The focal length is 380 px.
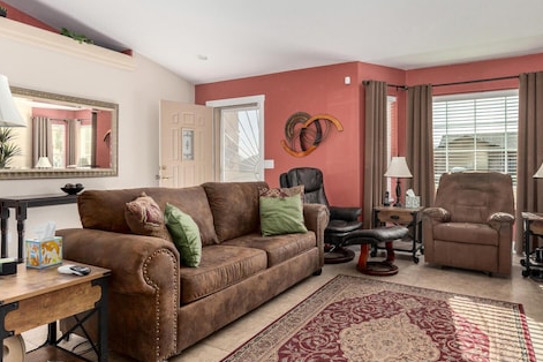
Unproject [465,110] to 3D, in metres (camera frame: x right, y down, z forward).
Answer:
(2.59, -0.95, 5.10)

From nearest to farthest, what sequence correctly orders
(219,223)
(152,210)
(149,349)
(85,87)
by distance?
(149,349)
(152,210)
(219,223)
(85,87)

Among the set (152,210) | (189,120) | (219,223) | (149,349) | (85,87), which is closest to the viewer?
(149,349)

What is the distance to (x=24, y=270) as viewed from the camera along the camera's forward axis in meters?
1.84

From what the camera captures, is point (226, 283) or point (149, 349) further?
point (226, 283)

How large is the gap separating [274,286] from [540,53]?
13.7 feet

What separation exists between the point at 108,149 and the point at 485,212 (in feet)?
14.7

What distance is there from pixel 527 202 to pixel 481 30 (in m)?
2.03

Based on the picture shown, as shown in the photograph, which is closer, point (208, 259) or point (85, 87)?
point (208, 259)

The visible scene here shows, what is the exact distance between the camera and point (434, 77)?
16.9 feet

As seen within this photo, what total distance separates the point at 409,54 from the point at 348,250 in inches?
97.9

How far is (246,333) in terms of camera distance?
8.19 feet

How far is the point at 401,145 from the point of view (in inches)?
211

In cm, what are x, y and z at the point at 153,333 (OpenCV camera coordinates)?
(-60, 77, 196)

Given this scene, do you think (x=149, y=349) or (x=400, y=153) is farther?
(x=400, y=153)

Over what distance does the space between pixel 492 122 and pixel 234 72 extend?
3.58 m

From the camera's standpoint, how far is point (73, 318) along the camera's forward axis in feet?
7.44

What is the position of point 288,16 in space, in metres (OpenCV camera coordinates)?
(0.18, -1.71, 3.94)

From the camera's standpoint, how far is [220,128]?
20.6ft

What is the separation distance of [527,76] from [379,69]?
1.70 meters

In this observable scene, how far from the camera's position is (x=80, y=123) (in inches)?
179

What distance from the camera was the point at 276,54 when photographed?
492cm

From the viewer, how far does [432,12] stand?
3622 mm
